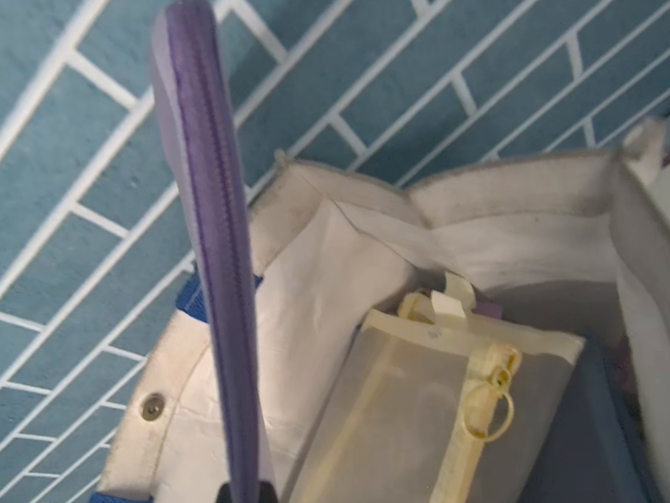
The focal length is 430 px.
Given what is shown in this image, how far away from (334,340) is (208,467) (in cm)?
11.3

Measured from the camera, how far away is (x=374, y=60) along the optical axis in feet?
0.766

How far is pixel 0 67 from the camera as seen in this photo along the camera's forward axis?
0.147 metres

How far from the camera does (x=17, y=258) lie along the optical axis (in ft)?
0.662

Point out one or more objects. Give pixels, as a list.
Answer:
- pencil pouch [216, 229]
- yellow mesh pouch [412, 427]

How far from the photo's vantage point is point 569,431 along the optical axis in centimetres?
20.0

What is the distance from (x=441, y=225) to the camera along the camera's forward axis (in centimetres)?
18.6

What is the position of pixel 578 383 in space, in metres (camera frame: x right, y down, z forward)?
(0.096, 0.051, 0.204)

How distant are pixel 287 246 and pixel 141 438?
0.434ft

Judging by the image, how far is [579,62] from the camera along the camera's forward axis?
31.0 centimetres

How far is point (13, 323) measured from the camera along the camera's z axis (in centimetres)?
22.8

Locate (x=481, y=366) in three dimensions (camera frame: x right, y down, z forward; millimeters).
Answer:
(65, 50, 222)

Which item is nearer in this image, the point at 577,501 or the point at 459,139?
the point at 577,501

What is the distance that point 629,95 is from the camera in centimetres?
36.0

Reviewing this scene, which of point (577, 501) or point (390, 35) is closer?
point (577, 501)

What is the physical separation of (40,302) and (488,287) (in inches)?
10.05

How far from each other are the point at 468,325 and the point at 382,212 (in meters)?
0.077

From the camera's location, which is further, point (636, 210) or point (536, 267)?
point (536, 267)
